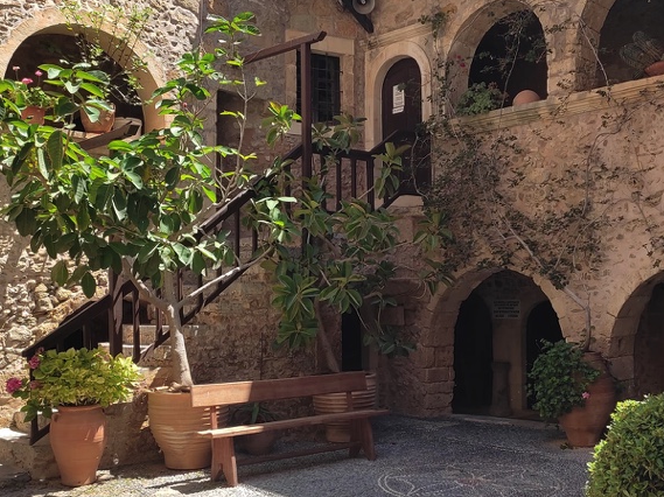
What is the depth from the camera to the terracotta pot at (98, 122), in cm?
739.5
